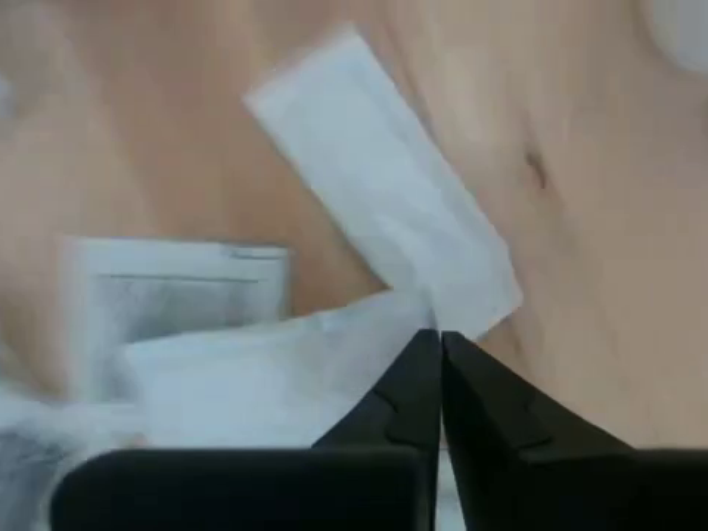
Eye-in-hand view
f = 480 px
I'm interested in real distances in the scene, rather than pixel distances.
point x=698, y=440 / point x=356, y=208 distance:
128mm
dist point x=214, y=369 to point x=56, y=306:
47mm
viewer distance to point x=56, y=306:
142mm
